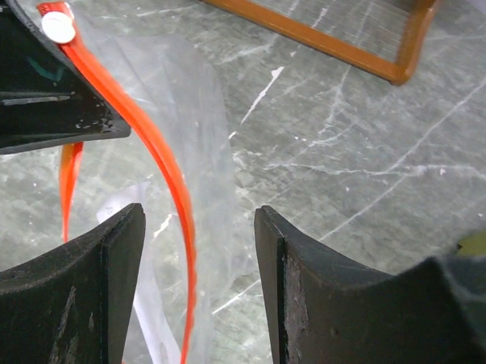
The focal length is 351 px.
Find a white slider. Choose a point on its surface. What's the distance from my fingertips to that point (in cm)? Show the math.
Where the fingertips would meet: pixel (198, 213), depth ≈ 14.9 cm
White slider: pixel (58, 26), depth ≈ 16.2 cm
Ahead = object depth - fingertip depth = 16.2 - 14.9 = 1.3 cm
Right of the fingertips ≈ -6.6 cm
Down from the fingertips ≈ -8.5 cm
Straight-line distance = √(ahead² + right² + down²) = √(1.3² + (-6.6)² + (-8.5)²) = 10.8 cm
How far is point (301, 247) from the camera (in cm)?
9.4
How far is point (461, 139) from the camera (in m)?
0.483
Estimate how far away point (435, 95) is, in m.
0.489
